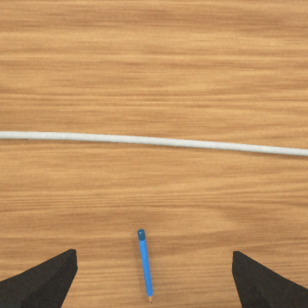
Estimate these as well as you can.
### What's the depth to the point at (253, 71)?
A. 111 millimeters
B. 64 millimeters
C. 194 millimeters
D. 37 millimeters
C

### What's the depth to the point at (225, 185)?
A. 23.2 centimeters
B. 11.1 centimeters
A

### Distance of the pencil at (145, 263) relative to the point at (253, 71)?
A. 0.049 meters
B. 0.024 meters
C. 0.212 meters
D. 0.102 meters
C

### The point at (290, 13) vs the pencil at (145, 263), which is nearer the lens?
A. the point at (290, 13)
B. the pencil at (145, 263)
A

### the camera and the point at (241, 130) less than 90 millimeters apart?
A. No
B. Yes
A

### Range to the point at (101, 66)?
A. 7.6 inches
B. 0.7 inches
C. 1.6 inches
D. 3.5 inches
A

